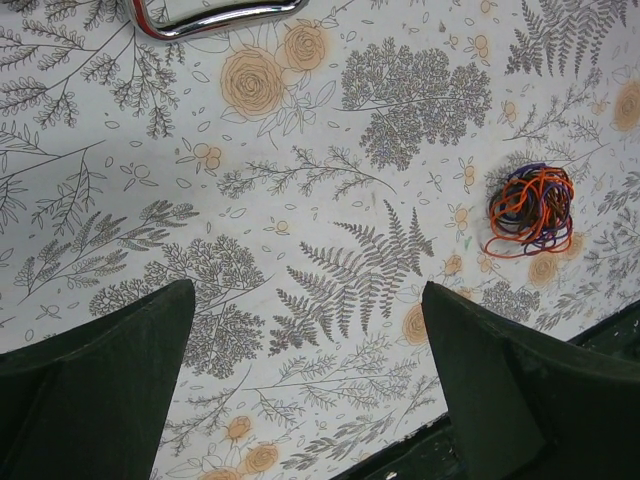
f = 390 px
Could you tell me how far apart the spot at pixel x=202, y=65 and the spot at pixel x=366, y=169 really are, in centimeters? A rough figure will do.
13 cm
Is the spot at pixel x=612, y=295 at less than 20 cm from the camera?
no
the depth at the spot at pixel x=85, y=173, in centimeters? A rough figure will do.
22 cm
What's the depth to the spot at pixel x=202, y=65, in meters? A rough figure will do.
0.23 m
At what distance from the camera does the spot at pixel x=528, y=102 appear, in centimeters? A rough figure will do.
32 cm
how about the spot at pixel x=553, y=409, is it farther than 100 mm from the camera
no
